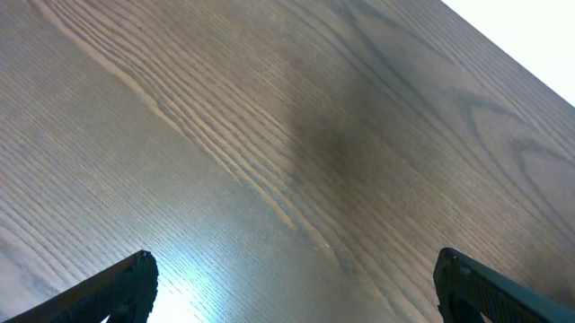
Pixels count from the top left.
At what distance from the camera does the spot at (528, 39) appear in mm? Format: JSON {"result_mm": 386}
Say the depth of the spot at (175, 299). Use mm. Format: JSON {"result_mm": 288}
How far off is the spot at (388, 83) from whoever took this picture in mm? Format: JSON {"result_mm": 354}
